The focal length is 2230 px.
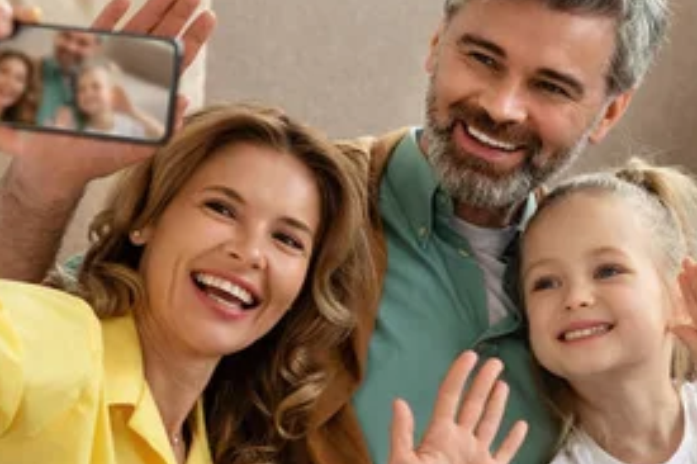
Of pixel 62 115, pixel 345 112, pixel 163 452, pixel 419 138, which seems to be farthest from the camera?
pixel 345 112

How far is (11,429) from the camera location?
1.62 metres

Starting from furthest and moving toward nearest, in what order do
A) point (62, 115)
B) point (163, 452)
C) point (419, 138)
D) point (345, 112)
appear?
point (345, 112)
point (419, 138)
point (163, 452)
point (62, 115)

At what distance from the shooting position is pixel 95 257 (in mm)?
1823

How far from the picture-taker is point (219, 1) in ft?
9.09

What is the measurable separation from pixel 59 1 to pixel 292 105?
0.37 metres

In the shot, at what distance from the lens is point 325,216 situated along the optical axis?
6.14 ft

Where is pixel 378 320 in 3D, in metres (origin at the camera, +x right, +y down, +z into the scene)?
(0.03, 0.08, 2.01)

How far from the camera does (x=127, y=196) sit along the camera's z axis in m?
1.83

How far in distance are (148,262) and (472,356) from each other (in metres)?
0.28

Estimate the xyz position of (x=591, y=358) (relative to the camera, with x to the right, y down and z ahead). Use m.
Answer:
(0.21, 0.11, 1.88)

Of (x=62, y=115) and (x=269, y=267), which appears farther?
(x=269, y=267)

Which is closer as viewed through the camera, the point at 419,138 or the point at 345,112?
the point at 419,138

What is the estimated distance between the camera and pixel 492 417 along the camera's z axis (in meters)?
1.74

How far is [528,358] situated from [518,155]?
0.60ft

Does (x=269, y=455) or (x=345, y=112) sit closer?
(x=269, y=455)

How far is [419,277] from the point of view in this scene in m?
2.03

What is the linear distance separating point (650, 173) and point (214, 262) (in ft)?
1.56

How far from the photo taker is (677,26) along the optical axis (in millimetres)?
2987

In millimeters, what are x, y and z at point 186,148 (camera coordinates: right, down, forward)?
(-132, -68, 1822)

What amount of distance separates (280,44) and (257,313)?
1.05m

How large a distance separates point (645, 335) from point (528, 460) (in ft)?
0.57

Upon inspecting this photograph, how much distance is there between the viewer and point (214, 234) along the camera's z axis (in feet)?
5.82
